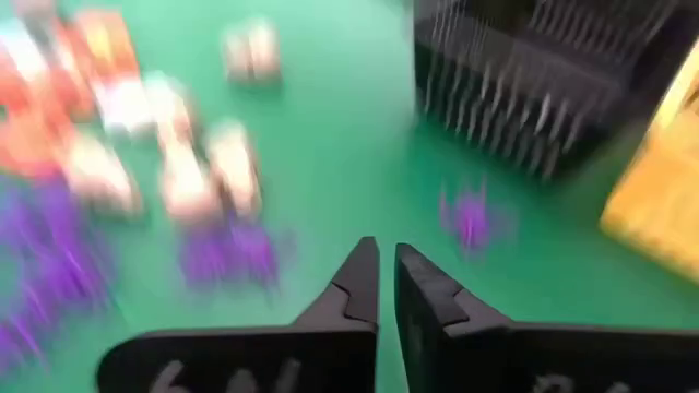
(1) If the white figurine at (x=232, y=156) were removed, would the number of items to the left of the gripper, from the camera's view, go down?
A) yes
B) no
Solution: A
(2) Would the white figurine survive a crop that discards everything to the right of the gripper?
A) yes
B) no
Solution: A
